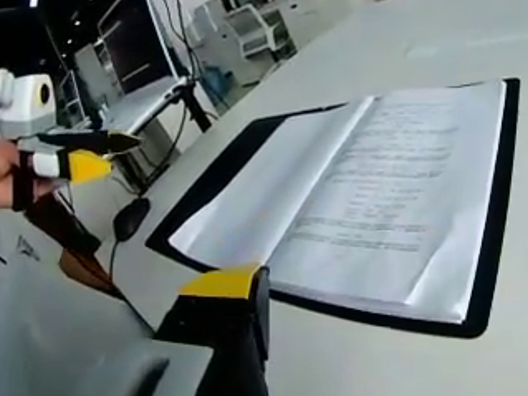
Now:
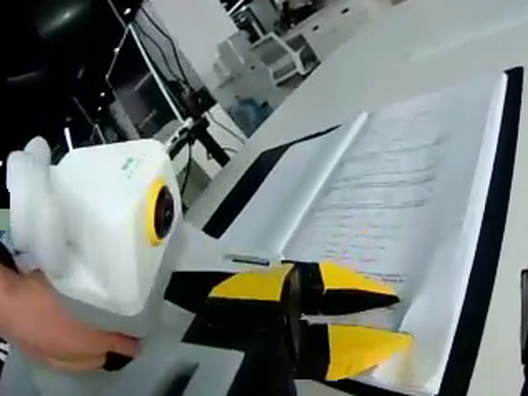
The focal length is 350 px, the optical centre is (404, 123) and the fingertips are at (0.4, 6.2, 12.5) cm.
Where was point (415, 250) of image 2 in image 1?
[435, 210]
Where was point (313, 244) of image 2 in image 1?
[334, 202]
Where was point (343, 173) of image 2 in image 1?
[357, 144]
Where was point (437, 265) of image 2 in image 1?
[458, 223]
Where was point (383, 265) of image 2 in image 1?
[405, 220]
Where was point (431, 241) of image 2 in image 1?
[450, 205]
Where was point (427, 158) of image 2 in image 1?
[440, 140]
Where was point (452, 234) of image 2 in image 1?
[470, 202]
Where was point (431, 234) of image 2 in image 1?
[450, 200]
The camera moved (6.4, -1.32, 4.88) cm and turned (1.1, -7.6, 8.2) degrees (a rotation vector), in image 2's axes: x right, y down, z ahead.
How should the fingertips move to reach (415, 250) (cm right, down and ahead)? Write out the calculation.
Match in image 1: (435, 210)
Lens distortion: small
Without the rotation = (435, 210) rotated by (-1.1, 7.6, -8.2) degrees = (496, 210)
Disparity in x = 496 - 415 = 81 px
Pixels from centre = 496 - 404 = 92 px
Depth = (focal length * move right - pixels from centre * move ahead) / disparity = (350 * 6.4 - 92 * 4.88) / 81 = (2240 - 448.96) / 81 = 1791.04 / 81 = 22.1 cm
Right of the camera ≈ 0.7 cm
Down from the camera ≈ 8.5 cm
From the fingertips = (right, down, depth) - fingertips = (0.7, 8.5, 22.1) - (0.4, 6.2, 12.5) = (0.3, 2.3, 9.6) cm
Would the fingertips close on that exact spot? no
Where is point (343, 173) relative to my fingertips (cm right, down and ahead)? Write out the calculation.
Match in image 1: (357, 144)
Lens distortion: small
Without the rotation = (357, 144) rotated by (-1.1, 7.6, -8.2) degrees = (407, 154)
Disparity in x = 407 - 343 = 64 px
Pixels from centre = 407 - 404 = 3 px
Depth = (focal length * move right - pixels from centre * move ahead) / disparity = (350 * 6.4 - 3 * 4.88) / 64 = (2240 - 14.64) / 64 = 2225.36 / 64 = 34.8 cm
Right of the camera ≈ -6.2 cm
Down from the camera ≈ 5.1 cm
From the fingertips = (right, down, depth) - fingertips = (-6.2, 5.1, 34.8) - (0.4, 6.2, 12.5) = (-6.6, -1.1, 22.3) cm
Would the fingertips close on that exact spot? no
